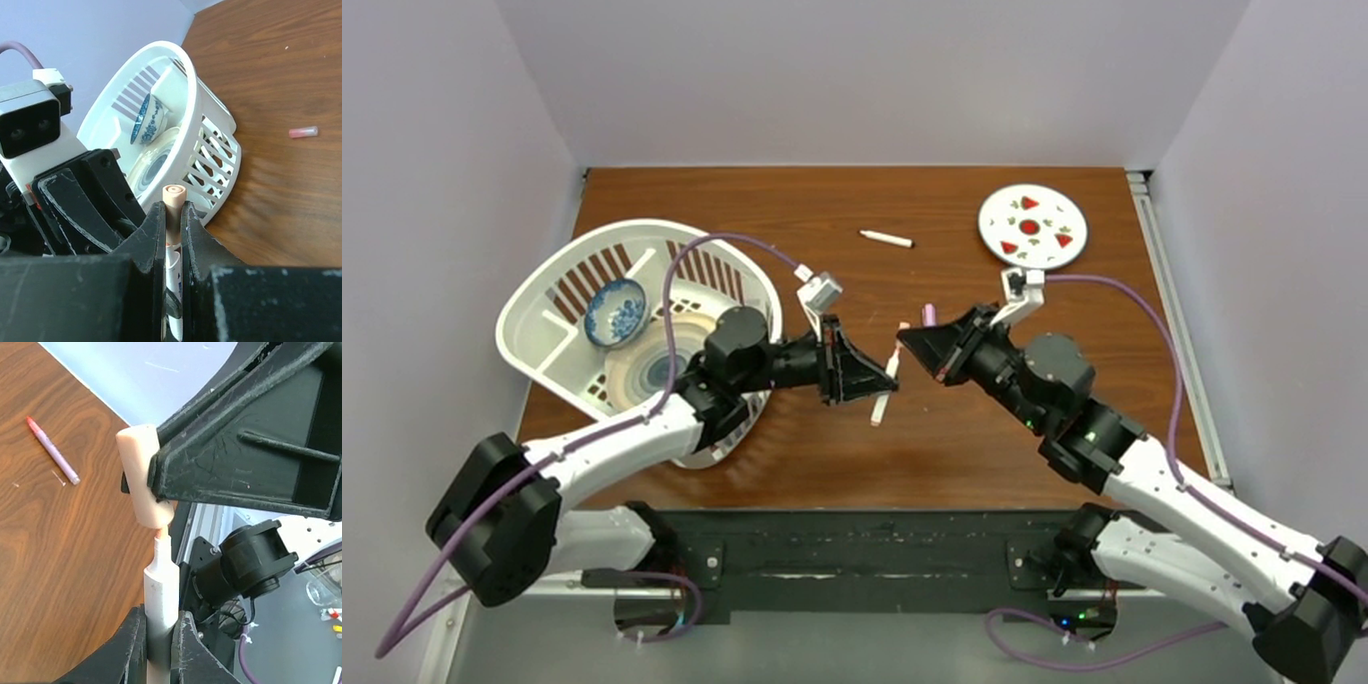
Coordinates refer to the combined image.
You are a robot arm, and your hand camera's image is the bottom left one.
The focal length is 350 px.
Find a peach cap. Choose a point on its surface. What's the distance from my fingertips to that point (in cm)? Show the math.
Where the fingertips would meet: pixel (161, 617), depth ≈ 14.8 cm
Peach cap: pixel (138, 463), depth ≈ 10.1 cm
Ahead = object depth − fingertip depth = 10.1 − 14.8 = -4.7 cm
Right of the fingertips ≈ -0.4 cm
Down from the fingertips ≈ -5.2 cm
Total distance = √(ahead² + right² + down²) = √((-4.7)² + (-0.4)² + (-5.2)²) = 7.0 cm
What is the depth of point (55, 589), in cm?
36.9
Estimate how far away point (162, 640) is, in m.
0.13
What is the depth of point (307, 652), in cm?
66.8
